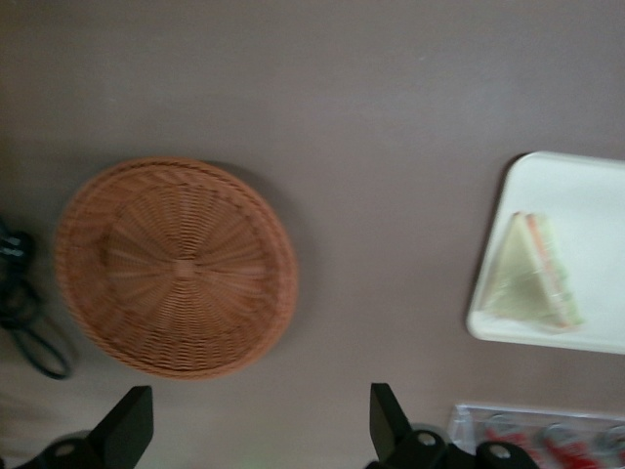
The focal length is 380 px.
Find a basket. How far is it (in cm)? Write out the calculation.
Pixel: (177, 268)
Opposite edges: (56, 268), (296, 268)
Size in the image = 296 - 56 = 240 px
Real size ≈ 29.1 cm
Distance = focal length × real size / size in the image = 380 × 29.1 / 240 = 46.1 cm
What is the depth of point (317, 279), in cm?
52.3
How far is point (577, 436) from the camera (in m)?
0.596
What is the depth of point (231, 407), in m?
0.586
